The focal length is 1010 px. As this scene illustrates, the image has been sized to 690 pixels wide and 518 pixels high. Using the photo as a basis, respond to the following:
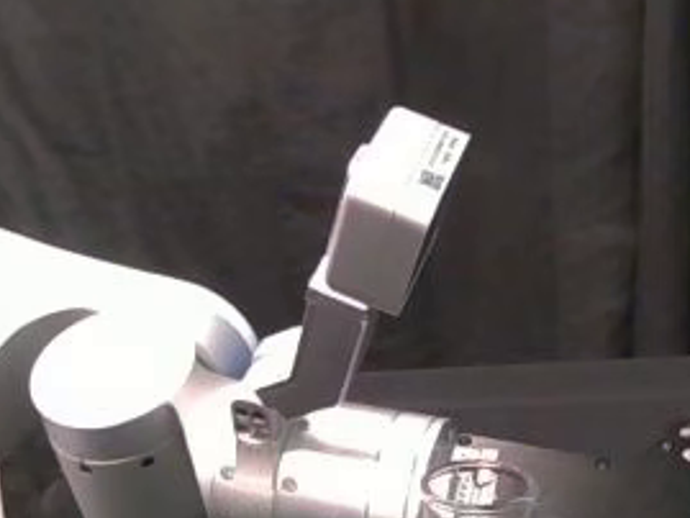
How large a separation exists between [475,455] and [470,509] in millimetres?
204

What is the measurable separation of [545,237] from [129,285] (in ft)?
2.706

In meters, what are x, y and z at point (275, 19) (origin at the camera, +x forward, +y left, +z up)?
(1.163, 0.079, 0.278)

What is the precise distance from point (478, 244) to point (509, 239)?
3.8 cm

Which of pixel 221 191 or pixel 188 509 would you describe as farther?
pixel 221 191

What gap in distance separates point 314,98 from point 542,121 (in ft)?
0.875

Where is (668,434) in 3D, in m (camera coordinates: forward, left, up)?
(0.349, -0.113, -0.061)

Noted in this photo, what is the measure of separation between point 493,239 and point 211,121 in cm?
36.6

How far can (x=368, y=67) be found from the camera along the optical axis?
3.793 ft

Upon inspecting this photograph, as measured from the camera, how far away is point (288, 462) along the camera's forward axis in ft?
1.147

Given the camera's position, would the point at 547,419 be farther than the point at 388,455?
Yes

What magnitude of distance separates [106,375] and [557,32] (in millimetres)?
828

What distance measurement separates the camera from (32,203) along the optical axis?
1.285 m

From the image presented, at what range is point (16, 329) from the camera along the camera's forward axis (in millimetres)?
404

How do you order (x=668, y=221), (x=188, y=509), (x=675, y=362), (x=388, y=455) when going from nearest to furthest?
(x=388, y=455)
(x=188, y=509)
(x=675, y=362)
(x=668, y=221)

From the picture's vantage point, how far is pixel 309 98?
1.183 metres

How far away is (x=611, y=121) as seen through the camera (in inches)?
41.31

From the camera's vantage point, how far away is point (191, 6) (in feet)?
3.881

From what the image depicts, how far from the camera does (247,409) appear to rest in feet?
1.110

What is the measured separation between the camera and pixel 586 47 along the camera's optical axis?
1.052 m

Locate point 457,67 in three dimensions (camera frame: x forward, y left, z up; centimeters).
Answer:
(114.1, -13.0, 21.9)

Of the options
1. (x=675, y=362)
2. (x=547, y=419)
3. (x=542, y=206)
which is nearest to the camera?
(x=547, y=419)
